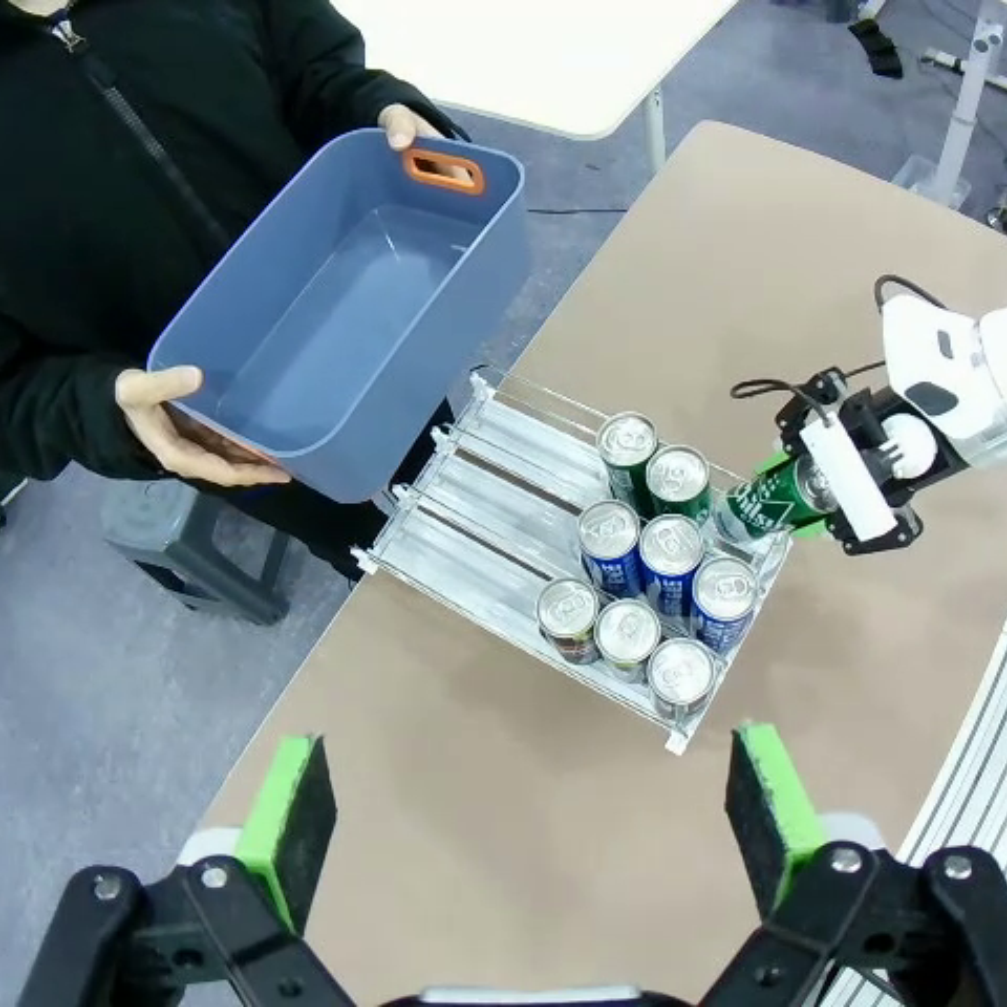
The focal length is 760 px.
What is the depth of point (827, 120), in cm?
211.0
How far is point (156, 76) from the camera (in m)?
0.503
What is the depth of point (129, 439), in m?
0.538
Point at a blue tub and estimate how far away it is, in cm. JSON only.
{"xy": [340, 319], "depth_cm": 61.2}
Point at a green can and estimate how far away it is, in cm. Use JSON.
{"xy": [791, 494], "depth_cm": 55.1}
